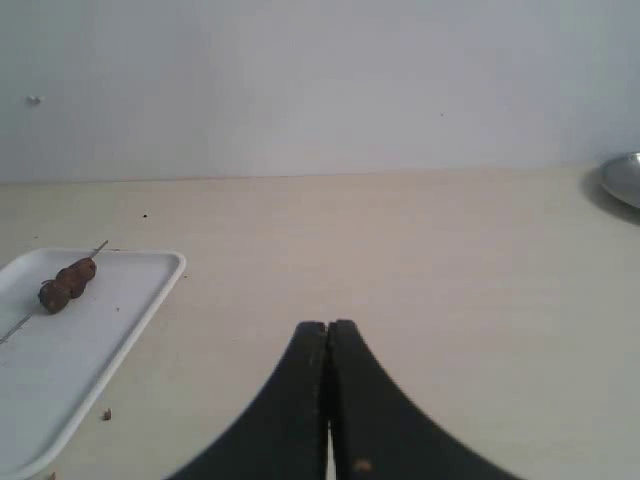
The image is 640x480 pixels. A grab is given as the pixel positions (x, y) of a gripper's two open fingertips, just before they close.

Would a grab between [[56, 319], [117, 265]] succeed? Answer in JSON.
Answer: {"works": false, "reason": "slips"}

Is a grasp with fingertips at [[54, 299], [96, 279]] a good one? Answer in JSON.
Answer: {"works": false, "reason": "finger_hits_object"}

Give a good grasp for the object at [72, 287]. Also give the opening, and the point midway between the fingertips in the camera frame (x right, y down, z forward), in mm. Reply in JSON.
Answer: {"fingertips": [[42, 317], [100, 264]], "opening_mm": 85, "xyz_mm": [-235, 66, 478]}

